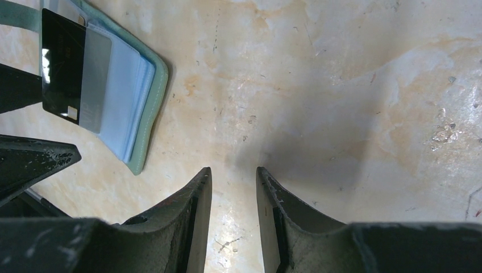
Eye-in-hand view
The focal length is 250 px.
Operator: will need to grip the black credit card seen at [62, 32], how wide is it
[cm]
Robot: 3.0 cm
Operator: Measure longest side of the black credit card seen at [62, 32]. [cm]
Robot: 8.0 cm
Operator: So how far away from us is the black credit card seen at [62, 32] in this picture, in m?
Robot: 0.177 m
